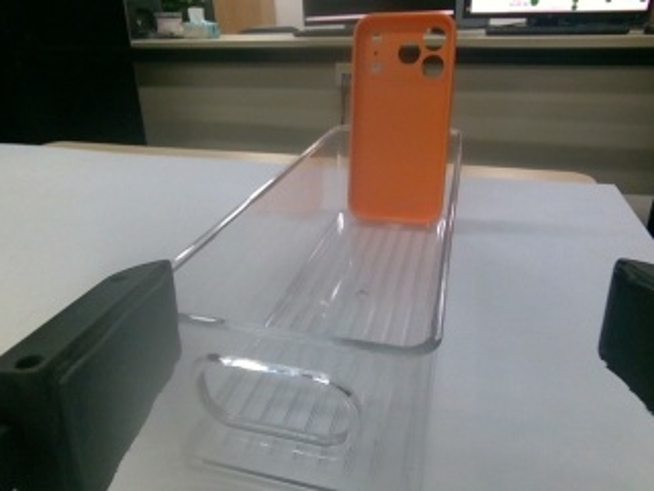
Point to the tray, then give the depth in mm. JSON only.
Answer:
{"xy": [274, 195], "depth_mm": 244}

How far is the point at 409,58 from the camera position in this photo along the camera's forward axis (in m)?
0.324

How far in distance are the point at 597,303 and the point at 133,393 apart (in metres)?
0.255

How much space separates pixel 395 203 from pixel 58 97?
4.784 feet

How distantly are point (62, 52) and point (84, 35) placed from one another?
0.096m

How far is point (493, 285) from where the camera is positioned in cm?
27.2

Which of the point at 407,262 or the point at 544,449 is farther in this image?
the point at 407,262

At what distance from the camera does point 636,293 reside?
80 millimetres

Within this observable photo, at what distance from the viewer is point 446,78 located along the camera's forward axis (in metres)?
0.320

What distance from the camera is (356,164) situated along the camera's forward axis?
0.351m

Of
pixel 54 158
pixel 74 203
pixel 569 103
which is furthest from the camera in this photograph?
pixel 569 103

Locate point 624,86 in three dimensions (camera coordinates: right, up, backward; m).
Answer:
(0.900, 0.480, -1.290)

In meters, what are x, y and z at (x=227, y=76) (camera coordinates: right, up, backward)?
(-0.351, 0.603, -1.600)

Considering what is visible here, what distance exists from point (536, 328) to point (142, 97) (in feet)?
5.910

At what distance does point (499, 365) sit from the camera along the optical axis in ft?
0.696

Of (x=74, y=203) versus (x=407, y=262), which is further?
(x=74, y=203)

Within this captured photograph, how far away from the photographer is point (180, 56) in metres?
1.248

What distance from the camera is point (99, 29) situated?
4.234 feet

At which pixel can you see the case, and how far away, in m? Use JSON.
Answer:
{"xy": [403, 115], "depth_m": 0.334}
